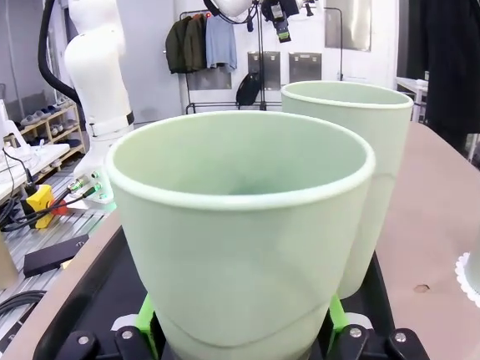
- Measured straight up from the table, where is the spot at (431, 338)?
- It's 0 millimeters up.
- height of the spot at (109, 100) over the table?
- Its height is 94 millimeters.
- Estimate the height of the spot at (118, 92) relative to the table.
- It's 107 millimeters up.
